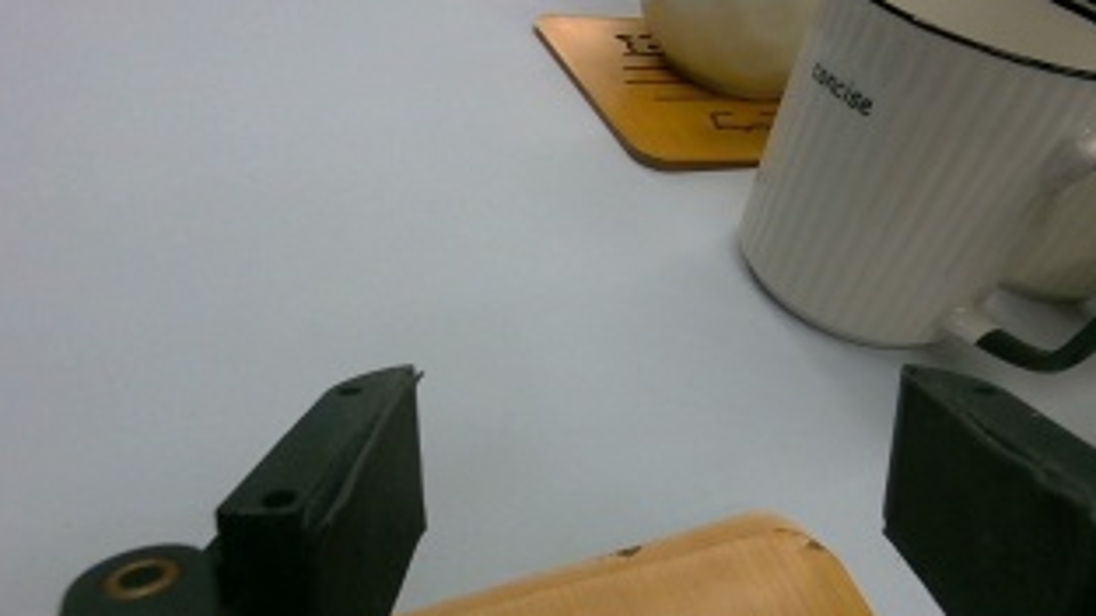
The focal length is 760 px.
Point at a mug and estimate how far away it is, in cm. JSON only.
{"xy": [964, 85], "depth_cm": 18.3}
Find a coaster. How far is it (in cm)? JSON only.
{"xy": [684, 127], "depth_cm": 32.2}
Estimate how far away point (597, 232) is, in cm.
26.4
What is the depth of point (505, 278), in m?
0.237
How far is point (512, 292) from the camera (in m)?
0.233
